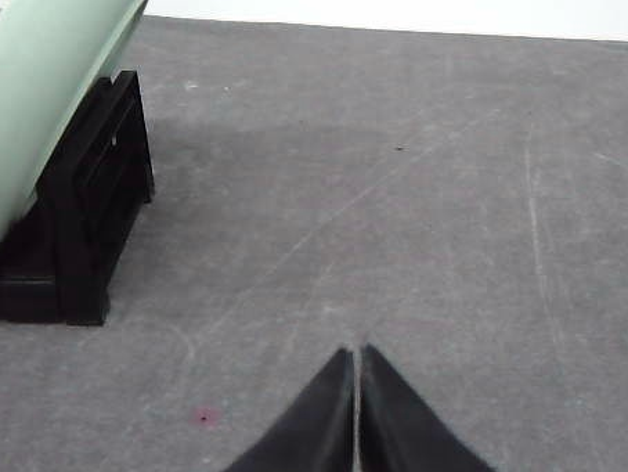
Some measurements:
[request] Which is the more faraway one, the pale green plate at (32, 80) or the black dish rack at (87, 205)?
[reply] The black dish rack.
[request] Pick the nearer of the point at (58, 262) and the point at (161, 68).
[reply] The point at (58, 262).
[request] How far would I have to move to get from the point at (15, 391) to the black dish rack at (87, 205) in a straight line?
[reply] 0.080 m.
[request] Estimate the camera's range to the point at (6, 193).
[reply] 0.234 m.
